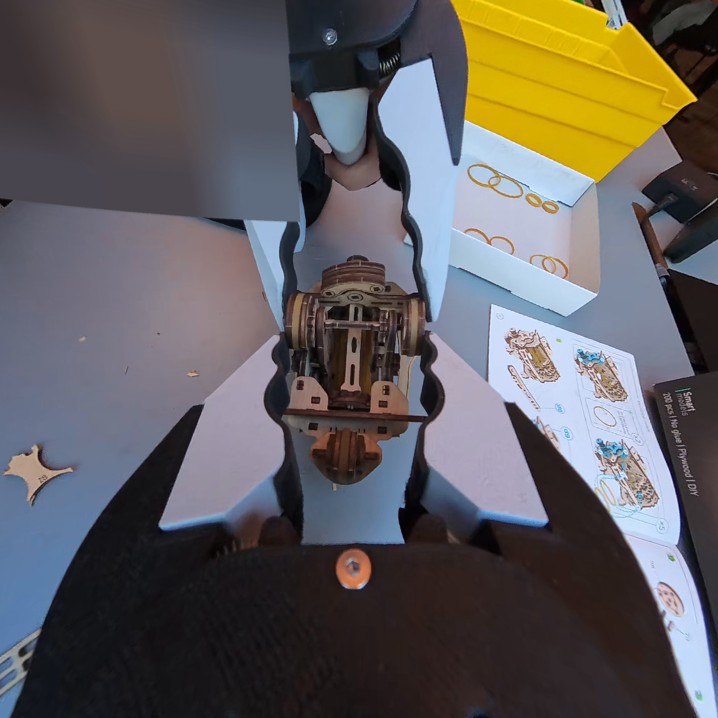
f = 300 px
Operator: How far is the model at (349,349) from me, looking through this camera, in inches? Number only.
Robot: 5.9
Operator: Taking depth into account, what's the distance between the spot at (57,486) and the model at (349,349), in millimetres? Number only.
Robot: 161
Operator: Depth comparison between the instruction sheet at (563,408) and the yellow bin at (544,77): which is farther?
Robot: yellow bin
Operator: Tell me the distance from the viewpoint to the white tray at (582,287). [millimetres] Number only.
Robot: 252
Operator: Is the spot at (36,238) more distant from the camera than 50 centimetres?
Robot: no
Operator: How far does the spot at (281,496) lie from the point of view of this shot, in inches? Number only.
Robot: 2.8
